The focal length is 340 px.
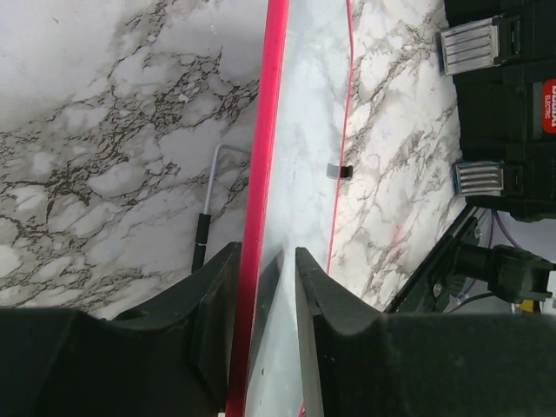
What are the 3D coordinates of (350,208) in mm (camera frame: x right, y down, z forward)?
(90, -6, 437)

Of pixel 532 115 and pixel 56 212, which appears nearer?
pixel 56 212

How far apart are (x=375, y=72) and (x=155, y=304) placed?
1.407 feet

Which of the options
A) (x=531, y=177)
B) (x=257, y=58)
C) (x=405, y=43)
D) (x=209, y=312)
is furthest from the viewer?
(x=531, y=177)

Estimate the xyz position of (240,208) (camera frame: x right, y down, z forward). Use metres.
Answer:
(-0.039, -0.004, 0.328)

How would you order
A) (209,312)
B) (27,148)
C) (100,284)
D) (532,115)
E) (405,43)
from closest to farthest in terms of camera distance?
1. (209,312)
2. (27,148)
3. (100,284)
4. (405,43)
5. (532,115)

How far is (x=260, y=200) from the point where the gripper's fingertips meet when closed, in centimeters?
4.1

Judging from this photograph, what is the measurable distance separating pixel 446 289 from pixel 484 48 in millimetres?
421

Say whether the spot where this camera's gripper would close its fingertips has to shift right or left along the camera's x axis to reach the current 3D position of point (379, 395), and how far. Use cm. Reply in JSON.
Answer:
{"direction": "right", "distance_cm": 1.6}

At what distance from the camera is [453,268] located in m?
0.646

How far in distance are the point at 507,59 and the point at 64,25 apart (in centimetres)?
53.4

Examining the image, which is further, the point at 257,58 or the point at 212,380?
the point at 257,58

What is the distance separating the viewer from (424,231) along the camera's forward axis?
574 mm

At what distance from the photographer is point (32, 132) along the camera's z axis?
0.216 m

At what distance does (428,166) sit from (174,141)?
430 mm

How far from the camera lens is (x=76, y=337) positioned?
3.5 cm

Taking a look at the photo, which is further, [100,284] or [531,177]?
[531,177]

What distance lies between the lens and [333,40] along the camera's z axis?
0.737 ft

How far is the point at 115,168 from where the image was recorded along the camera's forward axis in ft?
0.822

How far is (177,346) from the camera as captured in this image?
0.058 metres

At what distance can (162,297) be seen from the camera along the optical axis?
0.291ft

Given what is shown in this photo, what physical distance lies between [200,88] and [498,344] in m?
0.291

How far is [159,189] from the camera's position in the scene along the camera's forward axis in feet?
0.901

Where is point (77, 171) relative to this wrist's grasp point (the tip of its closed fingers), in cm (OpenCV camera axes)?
(-13.5, -4.7, 8.6)

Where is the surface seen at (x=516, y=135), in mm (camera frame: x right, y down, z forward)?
(365, -120, 520)

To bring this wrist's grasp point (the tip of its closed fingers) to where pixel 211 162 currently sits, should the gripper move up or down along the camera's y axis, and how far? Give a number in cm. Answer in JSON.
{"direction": "up", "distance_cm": 6.4}

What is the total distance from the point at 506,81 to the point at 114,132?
1.718 feet
